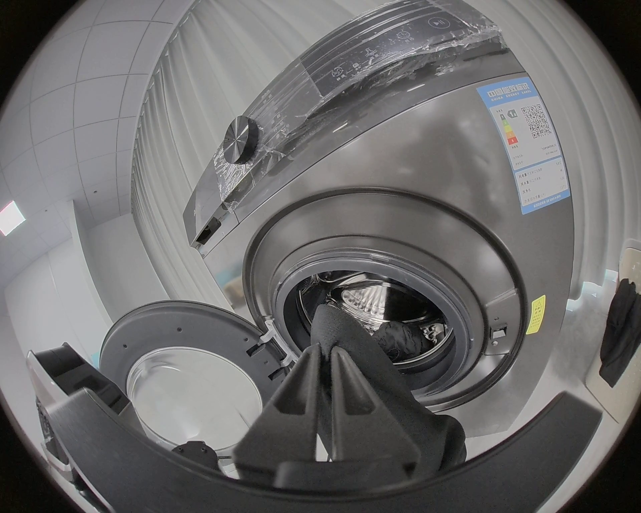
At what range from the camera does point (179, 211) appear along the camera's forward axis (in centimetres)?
114.1

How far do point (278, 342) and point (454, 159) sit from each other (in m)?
0.420

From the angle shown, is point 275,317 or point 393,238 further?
point 275,317

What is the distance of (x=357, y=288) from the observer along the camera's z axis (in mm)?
577

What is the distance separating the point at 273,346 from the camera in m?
0.346

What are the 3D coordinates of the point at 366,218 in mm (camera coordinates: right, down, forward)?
(46, -38, 167)

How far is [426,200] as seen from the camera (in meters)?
0.132

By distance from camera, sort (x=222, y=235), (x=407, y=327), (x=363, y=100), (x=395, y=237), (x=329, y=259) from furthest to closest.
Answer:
(x=407, y=327)
(x=222, y=235)
(x=329, y=259)
(x=395, y=237)
(x=363, y=100)

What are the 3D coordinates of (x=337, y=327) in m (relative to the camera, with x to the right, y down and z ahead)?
(0.010, 0.043, 0.099)

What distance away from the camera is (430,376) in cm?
23.7

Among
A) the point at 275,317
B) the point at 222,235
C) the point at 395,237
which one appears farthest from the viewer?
the point at 275,317

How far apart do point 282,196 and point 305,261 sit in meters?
0.086

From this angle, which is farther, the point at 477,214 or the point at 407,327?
the point at 407,327

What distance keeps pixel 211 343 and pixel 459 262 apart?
40.1cm

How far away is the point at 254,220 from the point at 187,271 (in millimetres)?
1842

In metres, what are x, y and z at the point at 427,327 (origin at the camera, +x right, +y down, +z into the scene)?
(0.336, 0.225, 0.470)

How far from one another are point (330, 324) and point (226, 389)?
0.321 metres

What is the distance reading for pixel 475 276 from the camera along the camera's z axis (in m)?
0.138

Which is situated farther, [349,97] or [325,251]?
[325,251]

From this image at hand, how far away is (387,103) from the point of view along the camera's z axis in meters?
0.106

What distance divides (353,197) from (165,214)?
2.003 metres

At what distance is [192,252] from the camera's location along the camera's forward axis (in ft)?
4.269

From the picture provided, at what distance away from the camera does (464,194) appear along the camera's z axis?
113 millimetres
